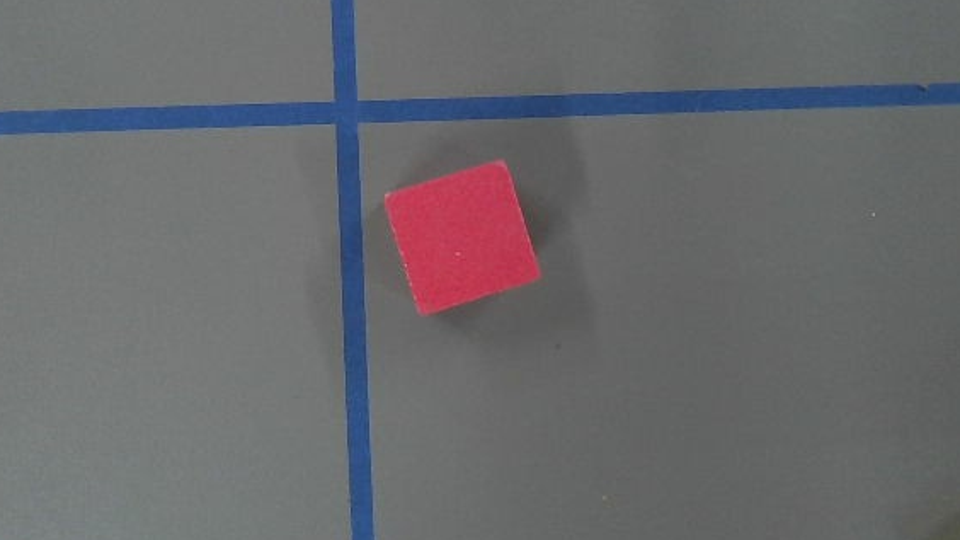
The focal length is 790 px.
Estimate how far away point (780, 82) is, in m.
0.36
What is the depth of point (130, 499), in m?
0.35
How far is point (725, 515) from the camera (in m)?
0.36
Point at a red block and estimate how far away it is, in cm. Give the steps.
Pixel: (460, 225)
Edges: (402, 255), (522, 218)
Apparent size = sqrt((522 - 402)^2 + (255 - 218)^2) = 126 px
Physical size: about 4.8 cm
Depth = focal length * physical size / apparent size = 790 * 4.8 / 126 = 30.1 cm
